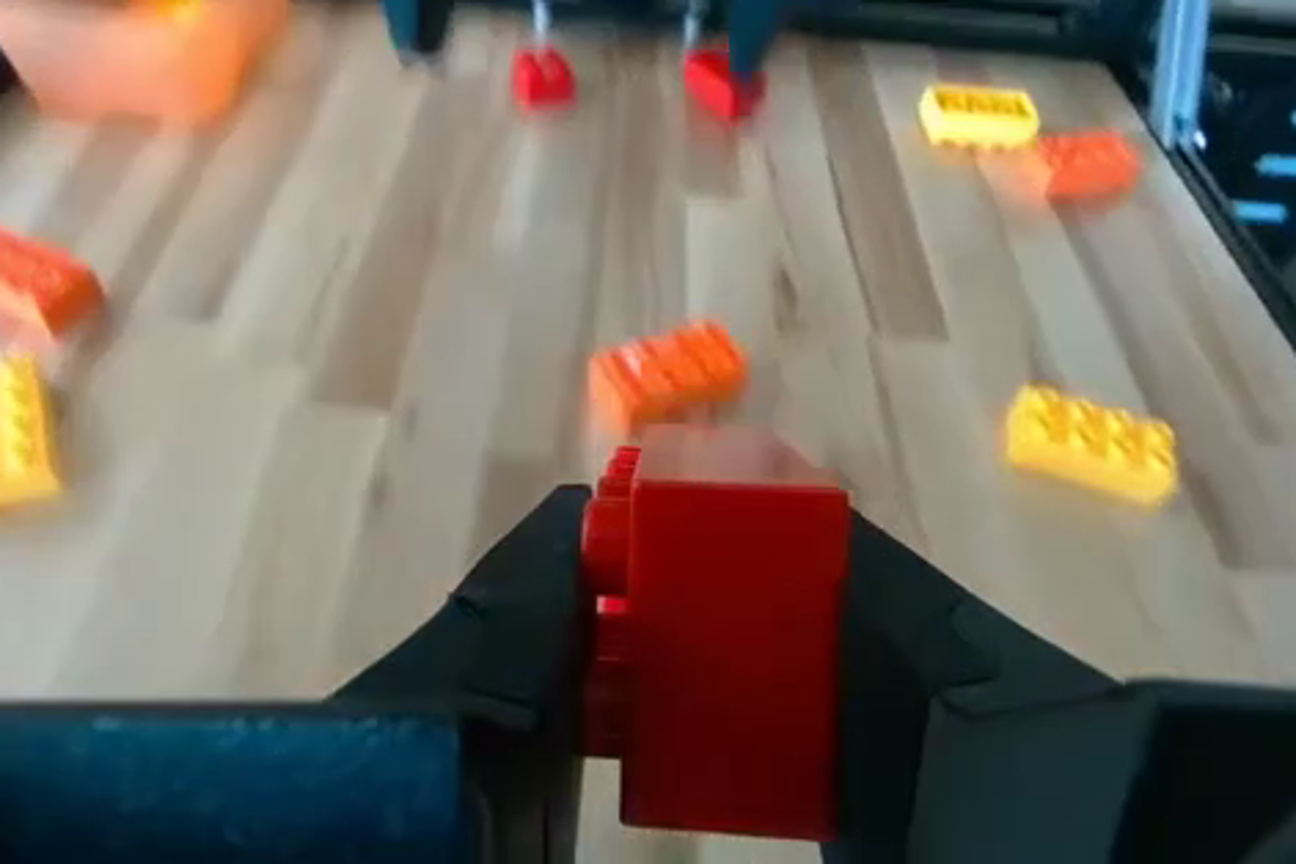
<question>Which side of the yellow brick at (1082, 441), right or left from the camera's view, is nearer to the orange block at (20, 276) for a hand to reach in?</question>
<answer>left</answer>
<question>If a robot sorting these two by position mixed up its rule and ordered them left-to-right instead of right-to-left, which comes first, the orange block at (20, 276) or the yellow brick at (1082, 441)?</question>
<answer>the orange block</answer>
